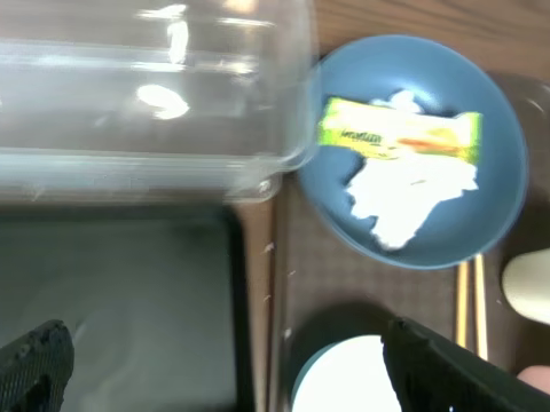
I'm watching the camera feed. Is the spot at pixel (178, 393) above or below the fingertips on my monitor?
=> below
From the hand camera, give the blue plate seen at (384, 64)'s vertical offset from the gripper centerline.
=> 40 millimeters up
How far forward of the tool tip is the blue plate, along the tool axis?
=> 292 millimeters
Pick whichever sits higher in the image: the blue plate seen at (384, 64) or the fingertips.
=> the blue plate seen at (384, 64)
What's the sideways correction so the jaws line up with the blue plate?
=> 146 millimeters to the right
